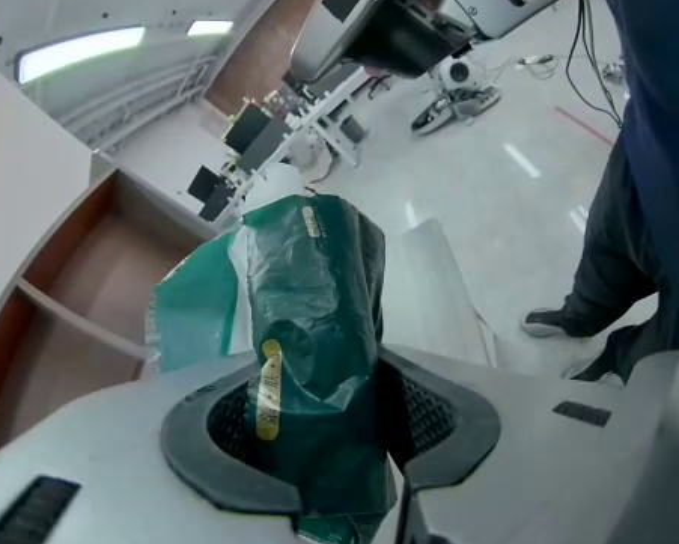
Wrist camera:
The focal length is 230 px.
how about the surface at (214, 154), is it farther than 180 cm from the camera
yes
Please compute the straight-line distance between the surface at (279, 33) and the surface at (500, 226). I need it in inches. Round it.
About 192 in.
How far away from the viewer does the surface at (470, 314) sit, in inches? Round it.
Roughly 14 in.
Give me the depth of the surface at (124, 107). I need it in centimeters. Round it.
It's about 187 cm away.
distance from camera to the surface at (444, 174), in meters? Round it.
Maybe 1.50 m.
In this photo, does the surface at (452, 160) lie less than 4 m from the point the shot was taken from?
yes
